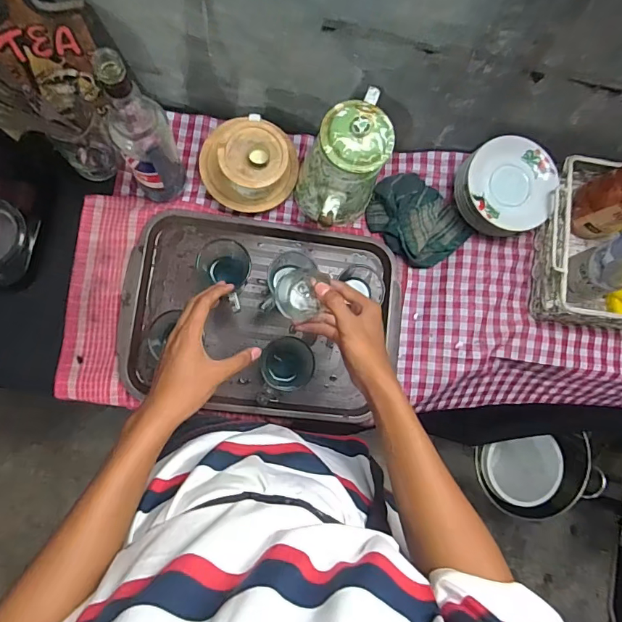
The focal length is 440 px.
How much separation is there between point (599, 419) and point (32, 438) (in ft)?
5.298

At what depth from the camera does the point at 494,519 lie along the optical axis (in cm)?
149.2

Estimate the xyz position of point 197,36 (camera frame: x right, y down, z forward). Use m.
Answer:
(-0.152, -0.366, 0.594)

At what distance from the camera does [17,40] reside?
56.7 centimetres

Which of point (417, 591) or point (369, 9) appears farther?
point (369, 9)

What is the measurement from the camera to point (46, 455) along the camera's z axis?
1317 mm

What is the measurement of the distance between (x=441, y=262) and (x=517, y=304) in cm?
14.6

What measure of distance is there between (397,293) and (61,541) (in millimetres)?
556

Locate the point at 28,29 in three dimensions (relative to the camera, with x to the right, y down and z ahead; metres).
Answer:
(-0.355, -0.355, 0.559)

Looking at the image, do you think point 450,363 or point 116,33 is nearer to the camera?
point 116,33

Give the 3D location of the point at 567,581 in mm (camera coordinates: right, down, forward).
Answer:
(879, 927, 1521)

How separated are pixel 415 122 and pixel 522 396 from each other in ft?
1.722

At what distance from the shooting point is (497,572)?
368 millimetres

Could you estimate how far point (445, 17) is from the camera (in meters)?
0.509

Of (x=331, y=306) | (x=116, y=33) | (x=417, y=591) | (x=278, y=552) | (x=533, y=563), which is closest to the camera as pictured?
(x=278, y=552)

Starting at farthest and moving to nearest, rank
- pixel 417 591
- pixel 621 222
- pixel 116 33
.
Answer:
pixel 621 222 > pixel 116 33 > pixel 417 591

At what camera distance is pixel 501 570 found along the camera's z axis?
1.211ft

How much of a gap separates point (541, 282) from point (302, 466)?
20.41 inches

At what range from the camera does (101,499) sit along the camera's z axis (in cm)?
37.0

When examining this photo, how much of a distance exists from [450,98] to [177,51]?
39.8 centimetres

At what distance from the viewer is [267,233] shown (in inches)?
29.28

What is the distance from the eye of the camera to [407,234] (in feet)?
2.388

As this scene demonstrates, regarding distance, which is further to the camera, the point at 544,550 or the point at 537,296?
the point at 544,550
